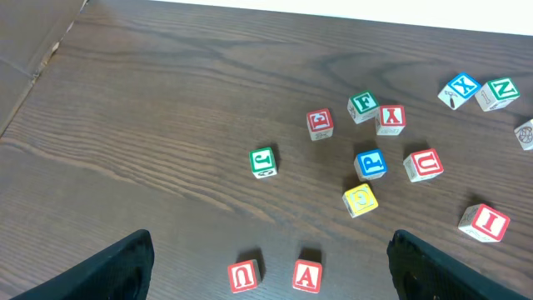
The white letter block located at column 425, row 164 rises 3.1 cm from the table.
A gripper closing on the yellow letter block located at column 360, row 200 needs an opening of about 3.5 cm.
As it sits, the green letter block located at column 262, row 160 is 3.1 cm tall.
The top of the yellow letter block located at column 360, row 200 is 3.1 cm above the table.
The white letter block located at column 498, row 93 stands 3.1 cm high.
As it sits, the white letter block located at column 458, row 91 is 3.1 cm tall.
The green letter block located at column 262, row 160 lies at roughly 35.7 cm from the camera.
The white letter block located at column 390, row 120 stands 3.1 cm high.
